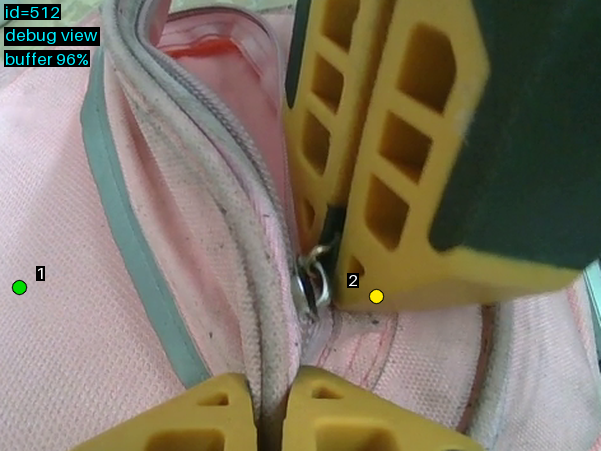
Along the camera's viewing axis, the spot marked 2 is 8.4 centimeters out.
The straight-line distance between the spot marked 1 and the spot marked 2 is 12.4 centimeters.
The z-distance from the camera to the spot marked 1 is 15.3 centimeters.
